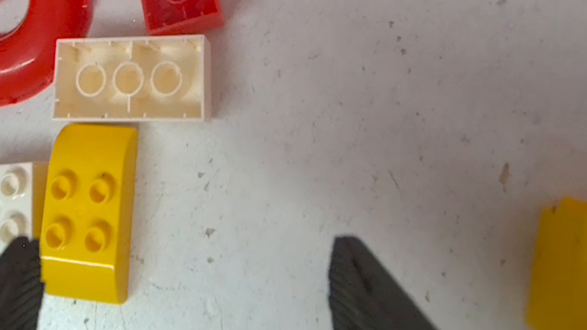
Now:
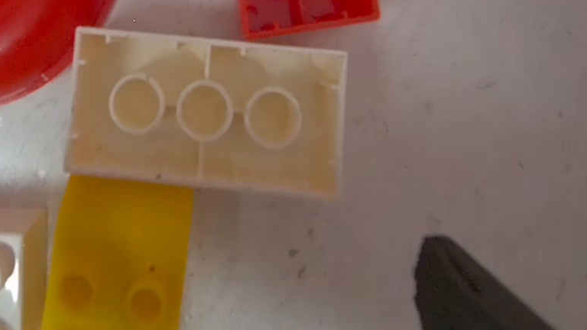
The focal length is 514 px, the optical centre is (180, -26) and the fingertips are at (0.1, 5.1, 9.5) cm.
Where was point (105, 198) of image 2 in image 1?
[76, 135]
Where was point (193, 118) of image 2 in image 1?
[122, 84]
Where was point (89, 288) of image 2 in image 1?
[68, 187]
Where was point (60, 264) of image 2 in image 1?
[52, 176]
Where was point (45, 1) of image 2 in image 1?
[46, 34]
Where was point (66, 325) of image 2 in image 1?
[55, 210]
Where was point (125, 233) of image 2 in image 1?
[88, 153]
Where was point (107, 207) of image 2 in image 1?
[77, 139]
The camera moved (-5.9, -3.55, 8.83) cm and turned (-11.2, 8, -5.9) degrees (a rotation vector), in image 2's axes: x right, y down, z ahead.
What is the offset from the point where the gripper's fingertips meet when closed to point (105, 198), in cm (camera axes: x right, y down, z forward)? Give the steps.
In image 1: (76, 135)
Lens distortion: small
With the camera's turn undone = (76, 135) rotated by (11.2, -8, 5.9) degrees = (-7, 19)
Disparity in y = 19 - 198 = -179 px
Pixels from centre = 19 - (-26) = 45 px
Depth = (focal length * move down - pixels from centre * move ahead) / disparity = (514 * (-3.55) - 45 * 8.83) / (-179) = (-1824.7 - 397.35) / (-179) = -2222.05 / (-179) = 12.4 cm
Right of the camera: about -1.8 cm
Down from the camera: about 5.1 cm
Offset = (right, down, depth) - fingertips = (-1.8, 5.1, 12.4) - (0.1, 5.1, 9.5) = (-1.9, 0.0, 2.9) cm
Between the fingers? no
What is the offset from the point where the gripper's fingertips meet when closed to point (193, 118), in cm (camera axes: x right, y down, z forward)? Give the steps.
In image 1: (122, 84)
Lens distortion: small
With the camera's turn undone = (122, 84) rotated by (11.2, -8, 5.9) degrees = (44, -27)
Disparity in x = 44 - 193 = -149 px
Pixels from centre = 44 - 180 = -136 px
Depth = (focal length * move right - pixels from centre * move ahead) / disparity = (514 * (-5.9) - (-136) * 8.83) / (-149) = (-3032.6 - (-1200.88)) / (-149) = -1831.72 / (-149) = 12.3 cm
Right of the camera: about 0.3 cm
Down from the camera: about 3.2 cm
Offset = (right, down, depth) - fingertips = (0.3, 3.2, 12.3) - (0.1, 5.1, 9.5) = (0.2, -1.9, 2.8) cm
Between the fingers? no
